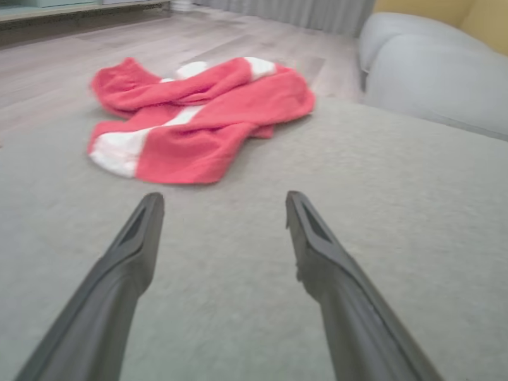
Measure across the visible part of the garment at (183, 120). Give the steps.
Physical span ≈ 19.7 cm
Endpoints: (103, 121), (295, 119)
Apparent span = √((295 - 103)² + (121 - 119)²) = 192 px
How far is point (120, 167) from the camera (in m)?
0.241
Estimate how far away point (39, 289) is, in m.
0.167
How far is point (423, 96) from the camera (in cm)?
64.4
